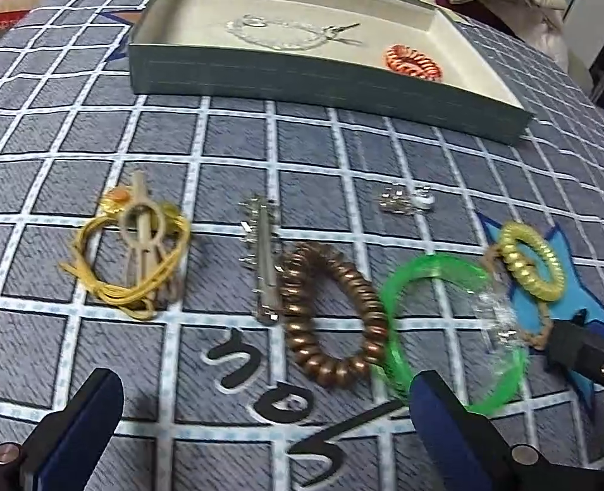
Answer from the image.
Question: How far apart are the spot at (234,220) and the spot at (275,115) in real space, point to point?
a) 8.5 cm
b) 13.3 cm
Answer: a)

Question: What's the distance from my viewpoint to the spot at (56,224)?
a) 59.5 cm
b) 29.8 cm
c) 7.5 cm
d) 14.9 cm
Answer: d)

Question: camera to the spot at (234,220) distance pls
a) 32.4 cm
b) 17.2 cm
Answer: b)

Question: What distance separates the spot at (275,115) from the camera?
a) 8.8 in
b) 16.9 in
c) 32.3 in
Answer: a)

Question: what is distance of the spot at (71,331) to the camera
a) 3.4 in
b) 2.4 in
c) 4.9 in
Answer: c)

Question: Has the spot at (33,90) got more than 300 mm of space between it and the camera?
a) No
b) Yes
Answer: a)

